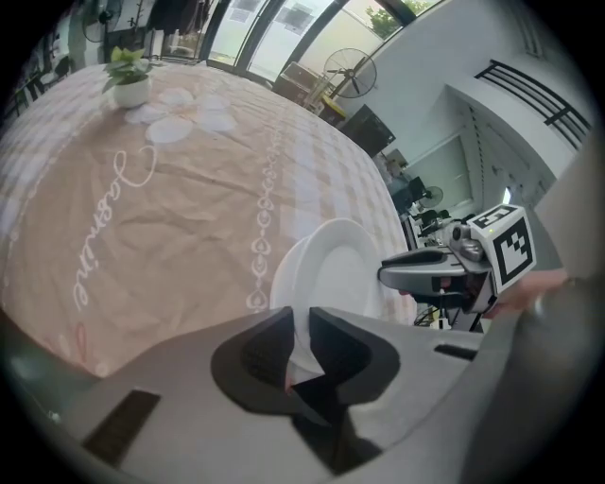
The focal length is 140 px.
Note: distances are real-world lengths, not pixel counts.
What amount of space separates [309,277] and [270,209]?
0.086m

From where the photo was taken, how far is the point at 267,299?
120 mm

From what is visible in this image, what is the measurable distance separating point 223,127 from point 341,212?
8.93 inches

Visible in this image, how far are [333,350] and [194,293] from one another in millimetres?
109

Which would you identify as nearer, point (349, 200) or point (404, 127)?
point (349, 200)

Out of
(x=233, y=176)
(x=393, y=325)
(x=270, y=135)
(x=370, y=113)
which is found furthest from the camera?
(x=370, y=113)

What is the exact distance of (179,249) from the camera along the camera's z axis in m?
0.095

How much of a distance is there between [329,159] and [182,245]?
0.983 ft

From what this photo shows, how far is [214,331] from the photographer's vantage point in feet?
0.200

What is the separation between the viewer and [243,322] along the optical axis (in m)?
0.076

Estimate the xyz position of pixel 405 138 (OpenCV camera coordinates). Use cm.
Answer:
(230.9, -217.4, 230.3)

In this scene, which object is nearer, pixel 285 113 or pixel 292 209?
pixel 292 209

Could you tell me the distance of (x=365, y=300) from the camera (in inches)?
6.18

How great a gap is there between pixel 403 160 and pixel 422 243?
251.6 centimetres

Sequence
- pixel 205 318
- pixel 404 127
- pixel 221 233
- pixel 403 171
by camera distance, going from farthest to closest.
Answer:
pixel 403 171 → pixel 404 127 → pixel 221 233 → pixel 205 318

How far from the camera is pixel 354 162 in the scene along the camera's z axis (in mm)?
359

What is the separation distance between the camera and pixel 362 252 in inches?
6.54

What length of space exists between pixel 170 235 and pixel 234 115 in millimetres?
221

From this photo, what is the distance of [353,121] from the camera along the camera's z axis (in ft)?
6.274

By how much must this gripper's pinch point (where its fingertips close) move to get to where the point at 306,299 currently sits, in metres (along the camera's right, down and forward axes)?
(-0.002, 0.001, 0.009)

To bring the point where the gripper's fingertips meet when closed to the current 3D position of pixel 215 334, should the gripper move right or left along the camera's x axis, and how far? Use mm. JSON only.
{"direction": "left", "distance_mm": 52}

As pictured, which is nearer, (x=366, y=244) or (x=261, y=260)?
(x=261, y=260)

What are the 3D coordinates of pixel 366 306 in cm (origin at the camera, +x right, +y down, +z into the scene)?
(8.2, 8.6, 15.5)

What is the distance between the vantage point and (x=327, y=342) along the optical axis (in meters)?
0.083

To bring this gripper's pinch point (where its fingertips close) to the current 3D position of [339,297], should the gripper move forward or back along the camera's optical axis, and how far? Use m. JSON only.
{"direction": "forward", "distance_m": 0.031}

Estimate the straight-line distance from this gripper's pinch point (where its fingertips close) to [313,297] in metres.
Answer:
0.016

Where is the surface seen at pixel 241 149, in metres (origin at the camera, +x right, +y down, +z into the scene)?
(-0.078, -0.117, 0.164)
